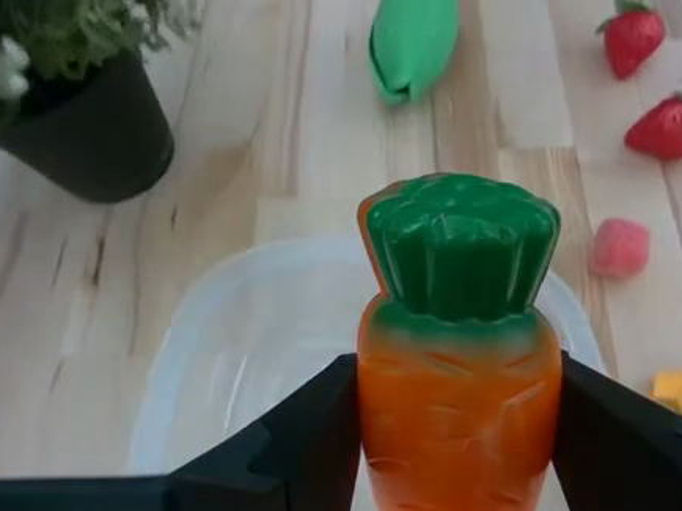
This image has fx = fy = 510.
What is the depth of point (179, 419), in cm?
19.1
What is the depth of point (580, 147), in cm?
28.3
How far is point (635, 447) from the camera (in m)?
0.07
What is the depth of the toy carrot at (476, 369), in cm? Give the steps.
Actual span ≈ 3.5 cm
Opposite edges: (357, 369), (560, 369)
Apparent span = 560 - 357 = 203 px
Distance from the camera = focal length * actual span / apparent span = 510 * 3.5 / 203 = 8.8 cm
